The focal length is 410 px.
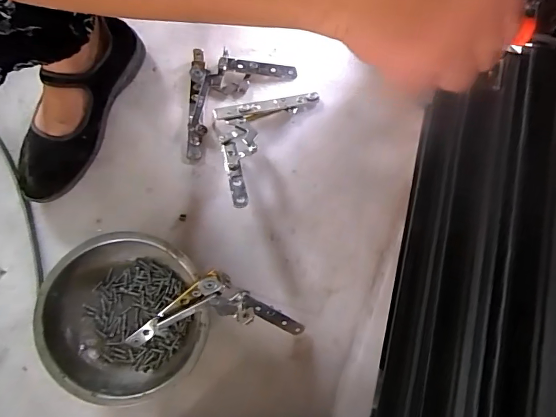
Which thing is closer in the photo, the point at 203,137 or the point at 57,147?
the point at 57,147

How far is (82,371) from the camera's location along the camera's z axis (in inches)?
18.32

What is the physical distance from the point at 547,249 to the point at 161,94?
0.49 meters

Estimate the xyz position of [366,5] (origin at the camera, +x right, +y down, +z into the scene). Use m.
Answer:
(0.050, -0.114, 0.228)

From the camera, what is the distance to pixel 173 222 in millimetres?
515

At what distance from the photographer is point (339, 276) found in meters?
0.53

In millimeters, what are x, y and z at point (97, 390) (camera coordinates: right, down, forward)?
(-193, 194, 432)

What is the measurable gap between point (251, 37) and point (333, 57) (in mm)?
118

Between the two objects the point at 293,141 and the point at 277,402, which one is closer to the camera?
the point at 277,402

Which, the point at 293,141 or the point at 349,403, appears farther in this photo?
the point at 293,141

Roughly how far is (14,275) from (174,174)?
231mm

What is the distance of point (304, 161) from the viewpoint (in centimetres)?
54.3

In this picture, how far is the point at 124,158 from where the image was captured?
54.1 cm

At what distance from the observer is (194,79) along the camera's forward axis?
1.846 ft

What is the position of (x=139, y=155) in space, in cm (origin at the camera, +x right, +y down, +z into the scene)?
(-18.7, -7.1, 54.4)

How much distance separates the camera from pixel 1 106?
535 mm

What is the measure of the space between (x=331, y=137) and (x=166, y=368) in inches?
14.00

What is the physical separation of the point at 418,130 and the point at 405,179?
0.07 meters

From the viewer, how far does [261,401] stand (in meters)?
0.49

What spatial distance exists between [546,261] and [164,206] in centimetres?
41.4

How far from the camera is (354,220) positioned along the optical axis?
54.0cm
